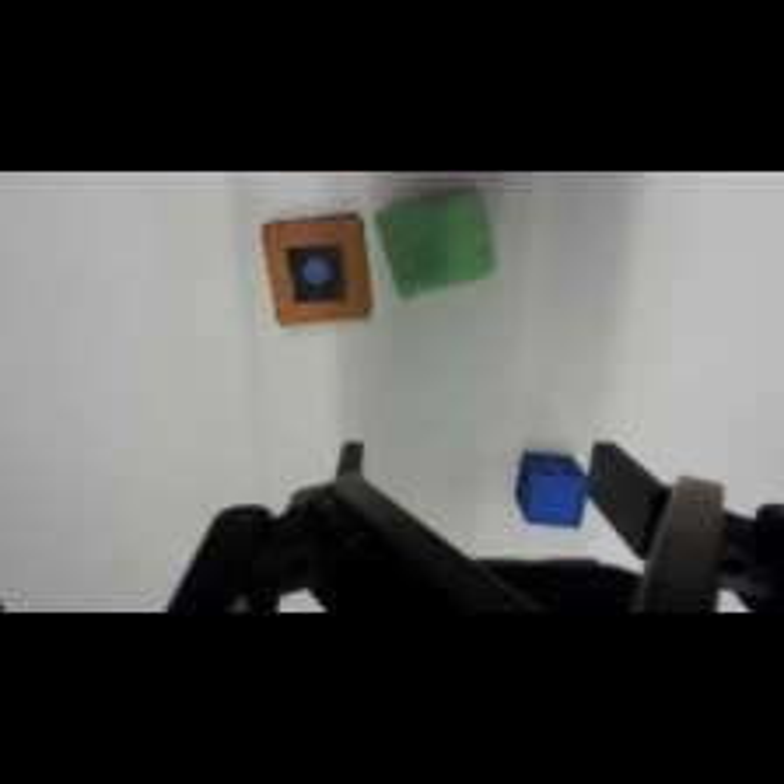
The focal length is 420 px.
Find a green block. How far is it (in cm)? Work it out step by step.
Pixel: (435, 239)
Endpoints: (387, 254), (488, 226)
Span in pixels = √((488 - 387)² + (254 - 226)²) = 105 px
Actual span ≈ 9.6 cm
Depth = focal length × actual span / span in pixels = 420 × 9.6 / 105 = 38.4 cm
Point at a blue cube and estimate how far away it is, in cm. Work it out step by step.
Pixel: (551, 488)
Endpoints: (551, 453), (551, 526)
Span in pixels = 526 - 453 = 73 px
Actual span ≈ 7.7 cm
Depth = focal length × actual span / span in pixels = 420 × 7.7 / 73 = 44.3 cm
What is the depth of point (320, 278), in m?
0.39
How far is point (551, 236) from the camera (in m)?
0.41
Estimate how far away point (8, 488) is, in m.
0.49
